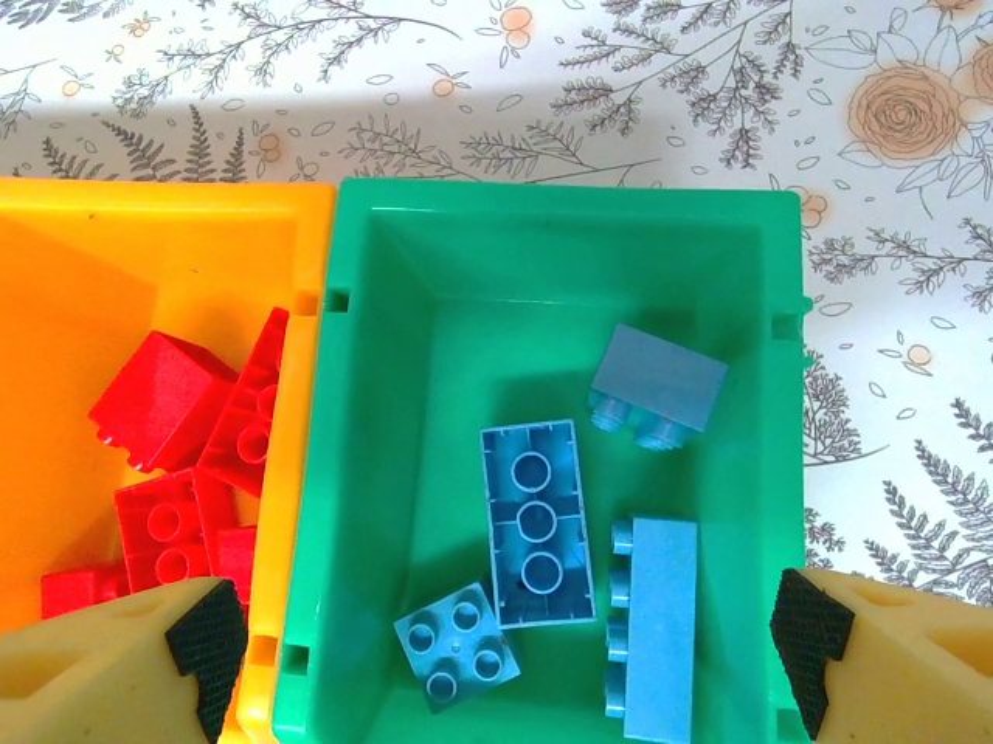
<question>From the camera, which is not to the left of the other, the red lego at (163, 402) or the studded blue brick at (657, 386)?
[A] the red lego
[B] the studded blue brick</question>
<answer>B</answer>
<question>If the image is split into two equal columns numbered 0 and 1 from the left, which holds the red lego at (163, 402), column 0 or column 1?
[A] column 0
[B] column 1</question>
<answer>A</answer>
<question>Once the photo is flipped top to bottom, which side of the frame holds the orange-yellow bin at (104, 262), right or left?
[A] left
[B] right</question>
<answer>A</answer>
